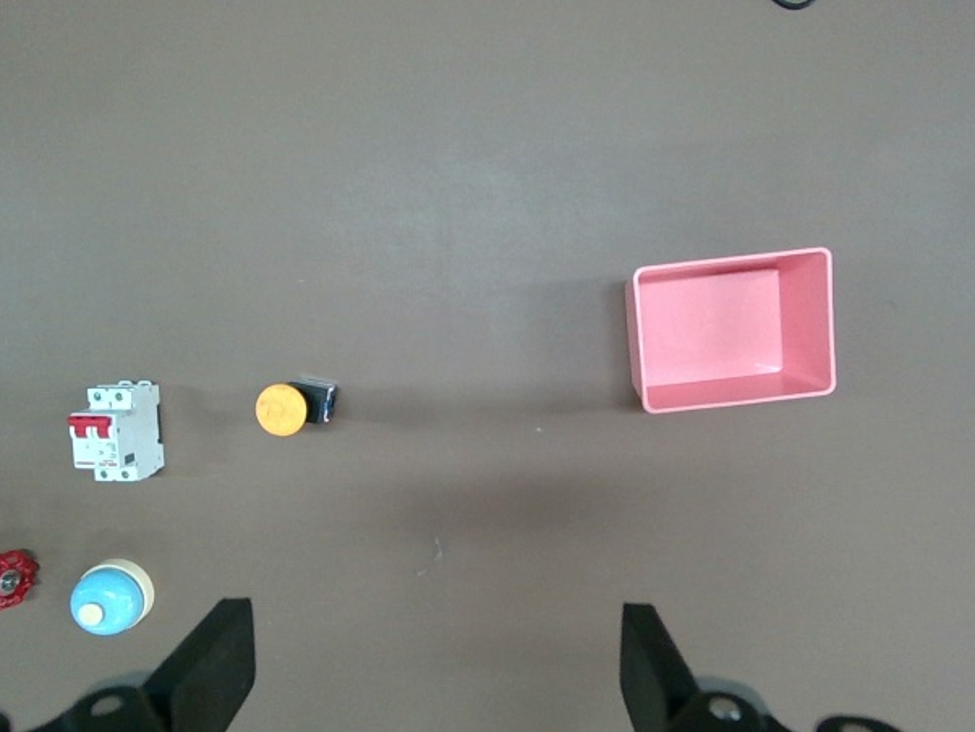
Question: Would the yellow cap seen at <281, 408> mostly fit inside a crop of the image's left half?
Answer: Yes

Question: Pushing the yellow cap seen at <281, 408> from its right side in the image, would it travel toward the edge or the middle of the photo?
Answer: The edge

